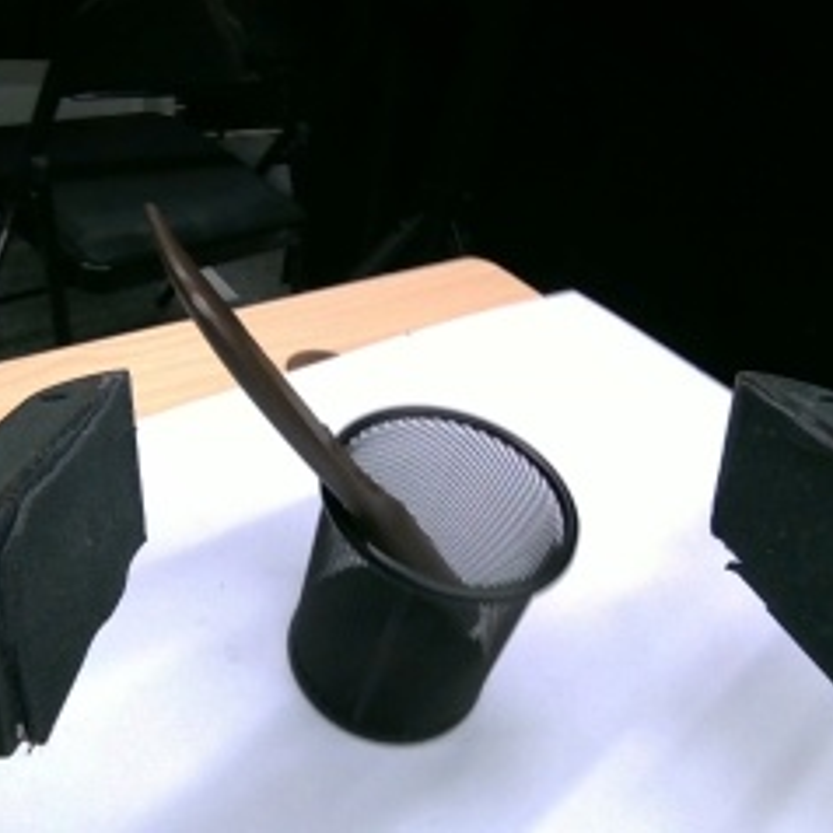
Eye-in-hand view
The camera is 0.27 meters above the table.
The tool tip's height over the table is 0.20 meters.
